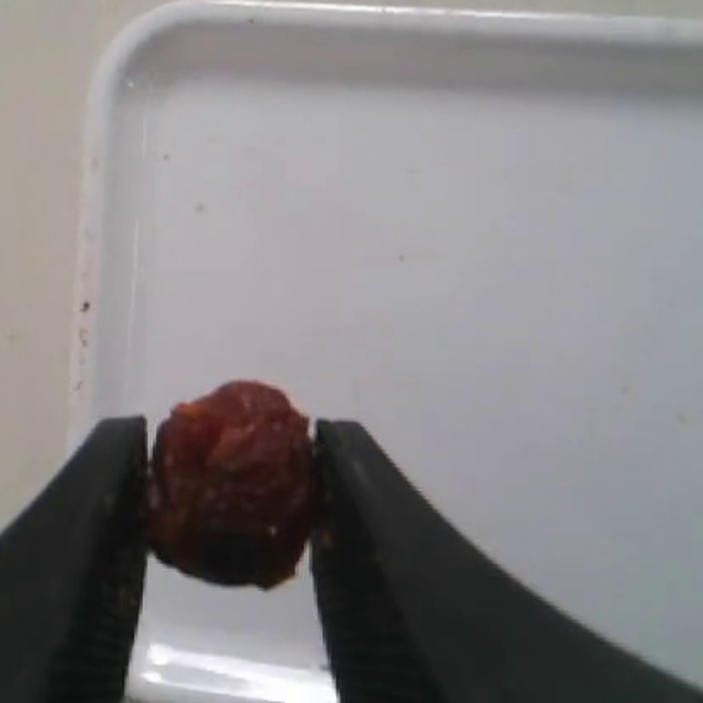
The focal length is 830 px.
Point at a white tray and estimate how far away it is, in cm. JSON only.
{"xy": [481, 231], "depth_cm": 22.2}
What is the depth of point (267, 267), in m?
0.23
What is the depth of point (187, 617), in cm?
23.9
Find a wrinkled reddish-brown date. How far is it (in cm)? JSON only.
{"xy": [233, 489], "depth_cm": 10.9}
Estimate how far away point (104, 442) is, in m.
0.11
